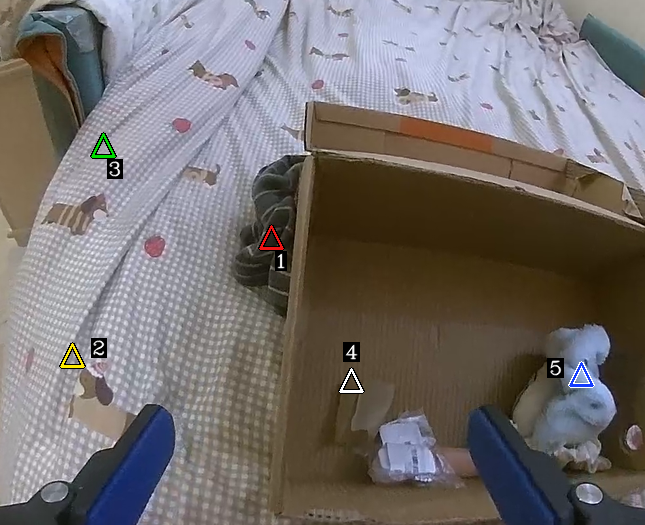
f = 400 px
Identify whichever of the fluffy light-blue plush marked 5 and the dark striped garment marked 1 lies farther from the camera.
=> The dark striped garment.
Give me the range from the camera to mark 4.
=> 0.273 m.
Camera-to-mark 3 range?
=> 0.402 m.
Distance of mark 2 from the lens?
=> 0.261 m.
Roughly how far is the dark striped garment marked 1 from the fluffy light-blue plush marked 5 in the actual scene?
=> 0.251 m.
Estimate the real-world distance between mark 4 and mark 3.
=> 0.373 m.
